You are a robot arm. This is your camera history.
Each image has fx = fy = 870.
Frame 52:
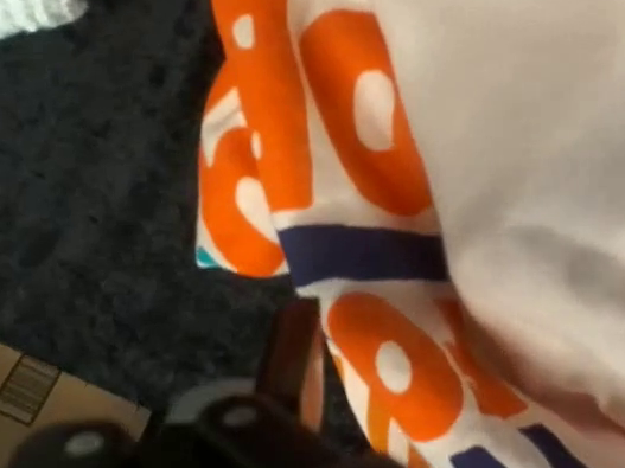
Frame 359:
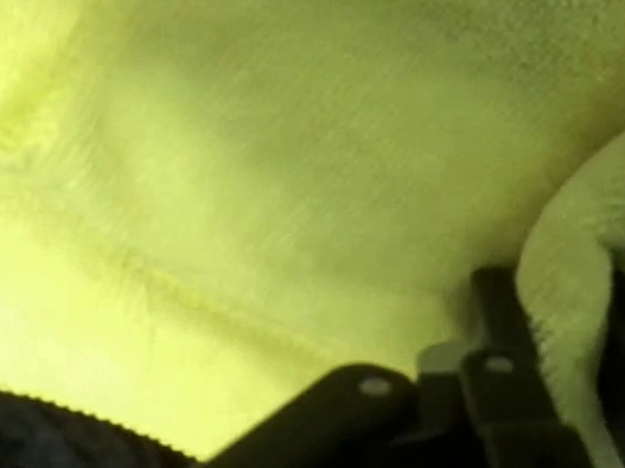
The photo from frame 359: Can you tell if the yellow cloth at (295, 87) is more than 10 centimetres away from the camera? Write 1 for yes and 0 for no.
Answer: 1
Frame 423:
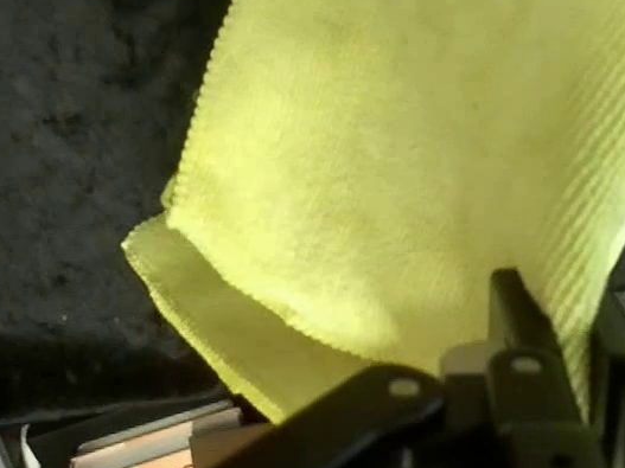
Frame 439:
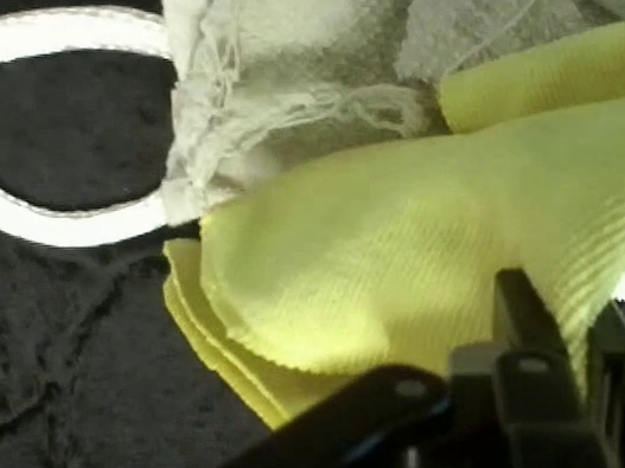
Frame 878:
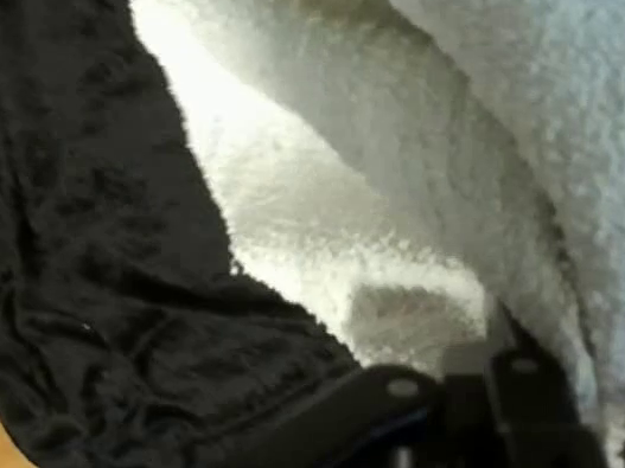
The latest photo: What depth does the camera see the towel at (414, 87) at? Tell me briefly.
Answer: 13.5 centimetres or so.
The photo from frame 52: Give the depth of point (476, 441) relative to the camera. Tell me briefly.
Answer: Roughly 17.6 centimetres from the viewpoint.
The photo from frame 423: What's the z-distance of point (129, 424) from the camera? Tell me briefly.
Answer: Somewhere near 96.3 centimetres.
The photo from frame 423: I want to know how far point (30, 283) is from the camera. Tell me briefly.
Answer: 38.7 centimetres from the camera.
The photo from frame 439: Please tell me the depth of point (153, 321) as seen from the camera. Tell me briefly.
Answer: Depth: 38.9 centimetres.
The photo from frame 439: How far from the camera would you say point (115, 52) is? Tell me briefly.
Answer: About 32.3 centimetres from the camera.
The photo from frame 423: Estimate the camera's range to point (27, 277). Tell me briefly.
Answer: I'd estimate 38.6 centimetres.
